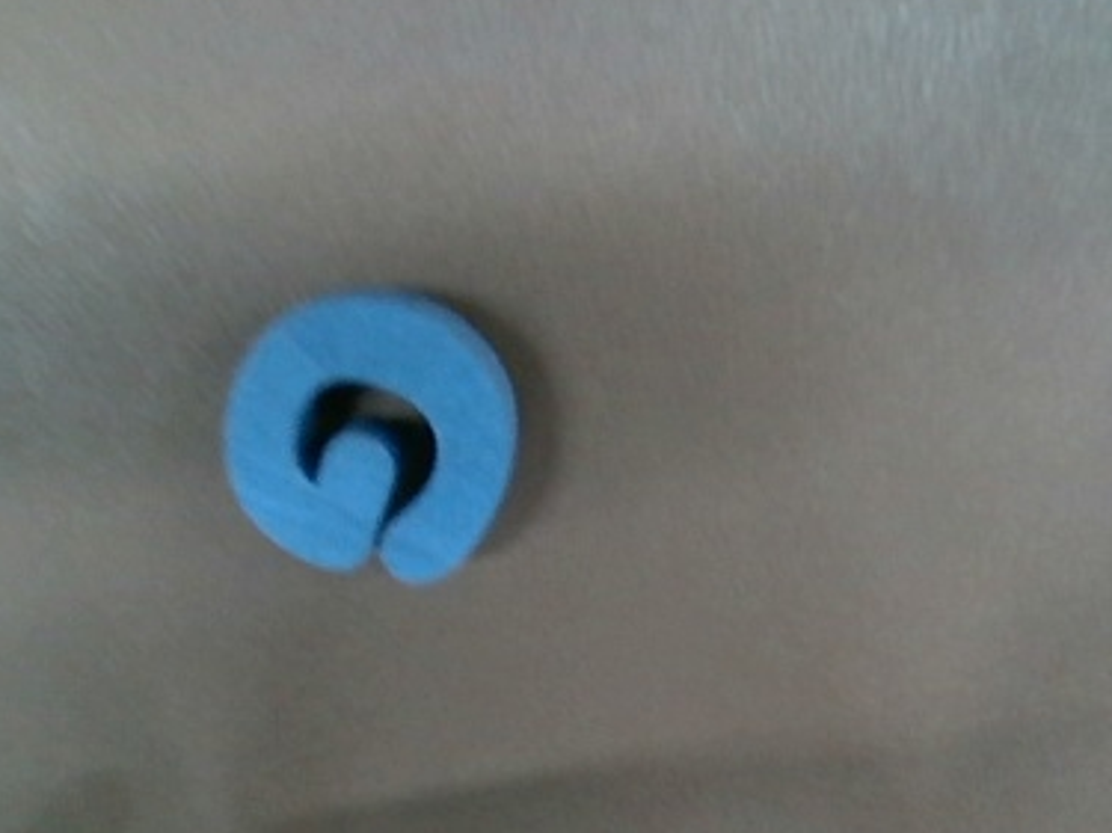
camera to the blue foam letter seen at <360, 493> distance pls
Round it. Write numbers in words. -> thirteen centimetres
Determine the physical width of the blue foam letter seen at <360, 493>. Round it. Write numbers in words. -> three centimetres
